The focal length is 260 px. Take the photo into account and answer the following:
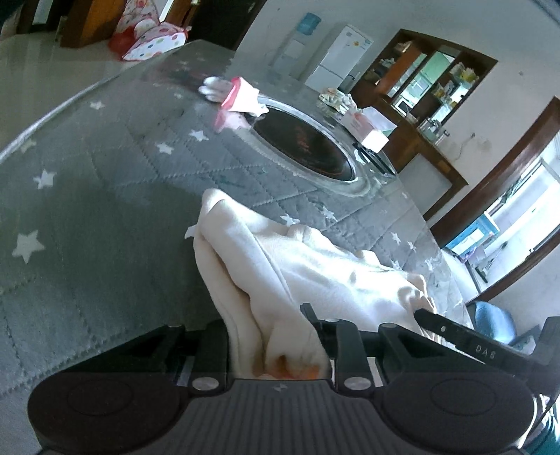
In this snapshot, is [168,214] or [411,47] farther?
[411,47]

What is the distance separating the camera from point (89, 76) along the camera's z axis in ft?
4.355

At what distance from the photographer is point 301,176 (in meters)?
0.337

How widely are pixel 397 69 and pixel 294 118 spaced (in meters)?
3.976

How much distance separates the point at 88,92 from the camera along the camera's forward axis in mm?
223

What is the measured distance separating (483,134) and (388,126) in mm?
1956

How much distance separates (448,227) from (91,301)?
8.217ft

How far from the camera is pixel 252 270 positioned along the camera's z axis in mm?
122

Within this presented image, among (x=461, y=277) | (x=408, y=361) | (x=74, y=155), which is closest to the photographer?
(x=408, y=361)

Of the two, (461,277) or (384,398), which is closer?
(384,398)

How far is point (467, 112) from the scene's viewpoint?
71.70 inches

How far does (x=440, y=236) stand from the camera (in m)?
2.102

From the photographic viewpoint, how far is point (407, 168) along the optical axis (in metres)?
2.506

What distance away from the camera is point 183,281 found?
0.162 meters

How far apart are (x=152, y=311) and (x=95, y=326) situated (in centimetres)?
3.7

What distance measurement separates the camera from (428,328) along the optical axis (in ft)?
0.719

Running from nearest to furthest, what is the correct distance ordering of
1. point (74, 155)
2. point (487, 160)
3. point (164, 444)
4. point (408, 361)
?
point (164, 444)
point (408, 361)
point (74, 155)
point (487, 160)

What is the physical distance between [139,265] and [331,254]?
154mm

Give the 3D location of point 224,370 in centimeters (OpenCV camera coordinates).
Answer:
(-1.6, 3.4, 6.5)

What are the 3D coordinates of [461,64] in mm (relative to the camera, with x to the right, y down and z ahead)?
(2074, -2106, 1895)

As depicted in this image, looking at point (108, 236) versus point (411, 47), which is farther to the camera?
point (411, 47)

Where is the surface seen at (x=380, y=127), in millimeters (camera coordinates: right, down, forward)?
(272, -324, 626)

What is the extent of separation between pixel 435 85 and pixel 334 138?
2.964 metres
